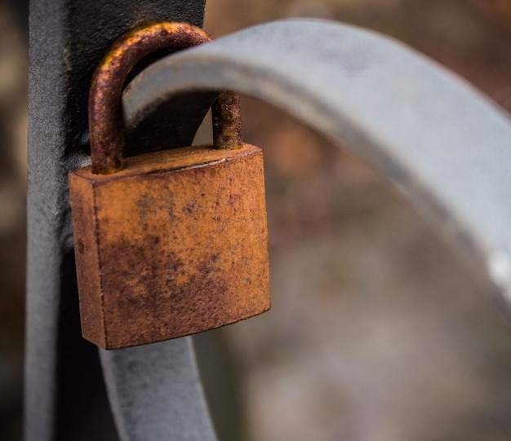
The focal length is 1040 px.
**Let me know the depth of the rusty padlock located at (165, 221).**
Looks like 21.4cm.

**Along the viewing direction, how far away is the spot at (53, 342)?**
Estimated at 25.9cm.

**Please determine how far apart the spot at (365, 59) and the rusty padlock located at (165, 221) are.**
I get 6.8cm.

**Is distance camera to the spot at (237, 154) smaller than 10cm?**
No

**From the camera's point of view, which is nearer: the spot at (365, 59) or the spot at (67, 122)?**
I'd say the spot at (365, 59).

